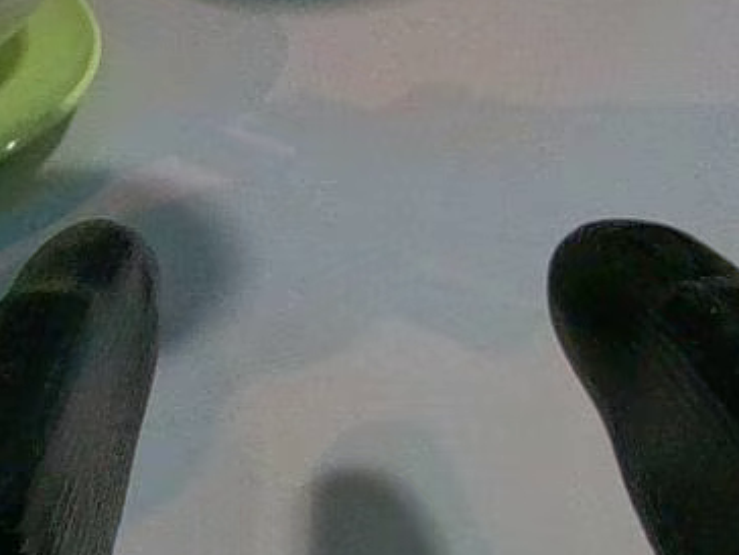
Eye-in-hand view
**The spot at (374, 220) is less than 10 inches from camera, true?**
Yes.

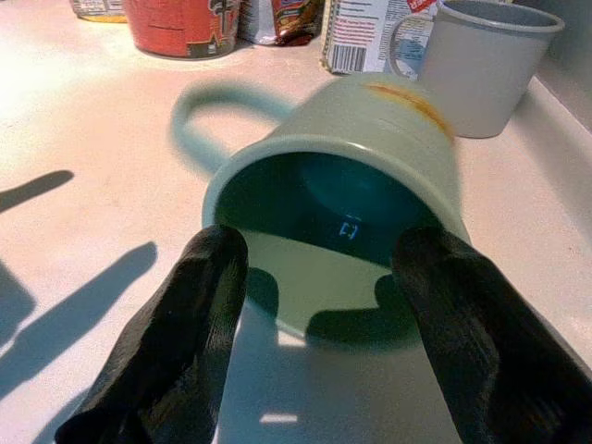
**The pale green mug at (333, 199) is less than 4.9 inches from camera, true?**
No.

